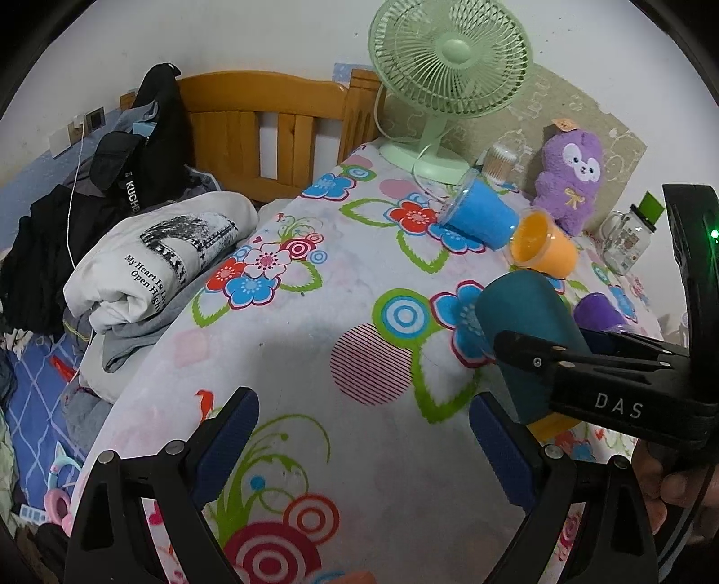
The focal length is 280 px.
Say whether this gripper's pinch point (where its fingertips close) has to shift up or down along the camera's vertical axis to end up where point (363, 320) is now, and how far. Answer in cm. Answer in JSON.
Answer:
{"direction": "up", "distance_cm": 2.9}

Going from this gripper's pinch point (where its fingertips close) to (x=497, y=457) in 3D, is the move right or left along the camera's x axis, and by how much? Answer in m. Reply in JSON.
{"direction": "right", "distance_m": 0.049}

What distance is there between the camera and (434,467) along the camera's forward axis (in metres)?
0.149

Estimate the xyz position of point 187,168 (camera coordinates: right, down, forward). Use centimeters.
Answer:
(-51.7, -42.9, 61.4)

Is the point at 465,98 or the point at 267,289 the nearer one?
the point at 267,289

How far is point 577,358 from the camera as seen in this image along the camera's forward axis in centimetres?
9.6

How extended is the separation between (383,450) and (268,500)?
75mm

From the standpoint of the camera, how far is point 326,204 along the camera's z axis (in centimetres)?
29.5

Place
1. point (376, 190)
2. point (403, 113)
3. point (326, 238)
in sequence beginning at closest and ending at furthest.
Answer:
point (326, 238)
point (376, 190)
point (403, 113)

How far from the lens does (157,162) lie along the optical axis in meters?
0.472

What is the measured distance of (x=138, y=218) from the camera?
38.1 cm

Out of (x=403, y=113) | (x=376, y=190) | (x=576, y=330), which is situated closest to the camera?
(x=576, y=330)

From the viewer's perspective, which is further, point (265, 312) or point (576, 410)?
point (265, 312)

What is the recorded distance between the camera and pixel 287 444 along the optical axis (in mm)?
145

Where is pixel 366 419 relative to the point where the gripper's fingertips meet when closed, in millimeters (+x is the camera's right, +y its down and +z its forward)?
(3, 31, 33)

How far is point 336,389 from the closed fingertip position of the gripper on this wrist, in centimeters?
4.6

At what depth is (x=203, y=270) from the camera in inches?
14.64

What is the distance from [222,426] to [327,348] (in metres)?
0.111

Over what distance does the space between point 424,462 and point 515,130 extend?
588 mm

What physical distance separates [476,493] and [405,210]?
0.300m

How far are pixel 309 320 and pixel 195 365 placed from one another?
3.54 inches

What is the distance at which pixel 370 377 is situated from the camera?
0.593ft

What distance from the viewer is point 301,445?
0.480 feet

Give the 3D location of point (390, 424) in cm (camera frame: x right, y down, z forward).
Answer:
(1.8, 7.0, 16.3)

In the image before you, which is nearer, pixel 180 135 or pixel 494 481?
pixel 494 481

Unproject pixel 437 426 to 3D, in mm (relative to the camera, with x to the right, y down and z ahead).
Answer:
(50, 74, 167)

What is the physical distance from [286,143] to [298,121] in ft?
0.229
